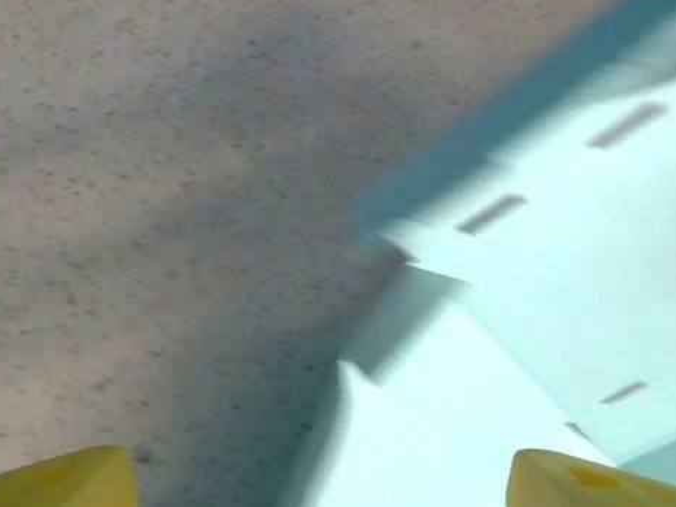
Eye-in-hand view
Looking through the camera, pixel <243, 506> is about 9 inches away.
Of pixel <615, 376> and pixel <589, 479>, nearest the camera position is pixel <589, 479>.
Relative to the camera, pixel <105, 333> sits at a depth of 9 inches.
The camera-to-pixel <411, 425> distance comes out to 9 inches.
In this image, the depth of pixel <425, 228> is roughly 7 inches.
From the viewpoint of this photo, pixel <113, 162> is 10 inches away.
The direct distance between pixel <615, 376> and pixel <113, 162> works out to 10 inches.
